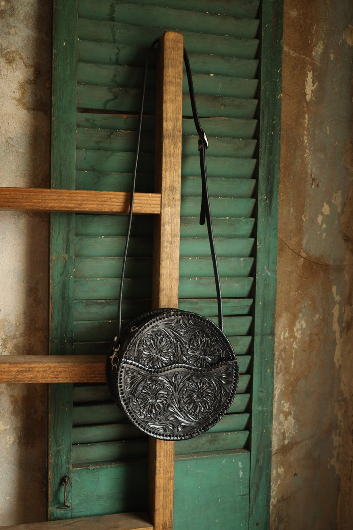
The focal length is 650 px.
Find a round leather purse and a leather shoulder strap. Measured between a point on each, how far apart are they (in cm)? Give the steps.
Round leather purse: pixel (173, 347), depth: about 103.1 cm
Leather shoulder strap: pixel (204, 187), depth: about 108.9 cm
Gap across the image: about 26.6 cm
Depth gap = 108.9 - 103.1 = 5.8 cm
Distance = sqrt(gap across the image^2 + depth gap^2) = sqrt(26.6^2 + 5.8^2) = 27.2 cm
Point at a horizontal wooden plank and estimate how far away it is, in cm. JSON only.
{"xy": [139, 58], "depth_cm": 112.4}
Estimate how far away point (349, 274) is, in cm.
128.8
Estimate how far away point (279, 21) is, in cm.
117.9
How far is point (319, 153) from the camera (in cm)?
125.1
